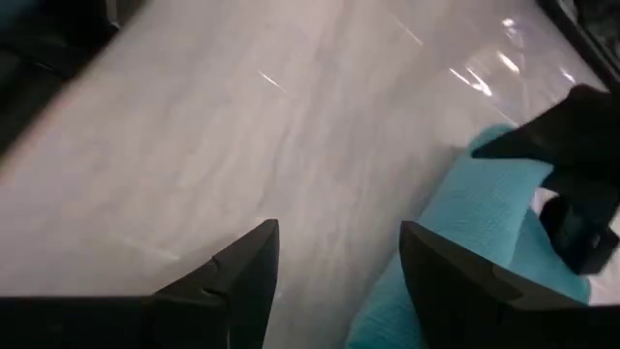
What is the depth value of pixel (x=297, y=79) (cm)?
17.2
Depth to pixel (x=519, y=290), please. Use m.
0.061
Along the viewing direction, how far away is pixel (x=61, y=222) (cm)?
9.9
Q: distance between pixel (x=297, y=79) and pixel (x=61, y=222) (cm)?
12.3
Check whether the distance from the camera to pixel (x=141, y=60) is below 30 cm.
Yes.
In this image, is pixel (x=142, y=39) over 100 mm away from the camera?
Yes.
